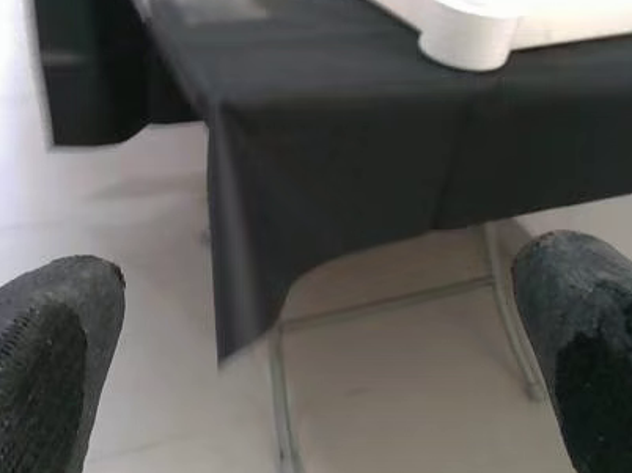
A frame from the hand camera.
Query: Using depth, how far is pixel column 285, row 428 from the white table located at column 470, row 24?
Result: roughly 72.9 cm
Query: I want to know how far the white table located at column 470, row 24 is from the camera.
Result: roughly 38.4 cm
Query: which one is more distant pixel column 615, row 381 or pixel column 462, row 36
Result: pixel column 462, row 36
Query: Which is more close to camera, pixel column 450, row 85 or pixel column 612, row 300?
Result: pixel column 612, row 300
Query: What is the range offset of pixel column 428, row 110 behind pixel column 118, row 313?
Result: roughly 29.6 cm
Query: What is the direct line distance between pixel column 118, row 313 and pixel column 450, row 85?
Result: roughly 33.7 cm
